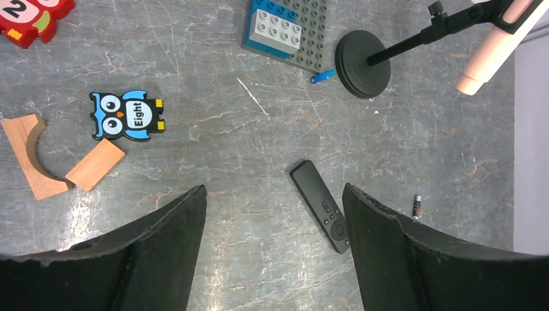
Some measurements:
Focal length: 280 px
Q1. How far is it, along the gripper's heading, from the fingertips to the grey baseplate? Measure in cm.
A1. About 29.4 cm.

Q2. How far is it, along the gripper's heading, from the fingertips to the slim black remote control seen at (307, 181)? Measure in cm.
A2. About 14.8 cm.

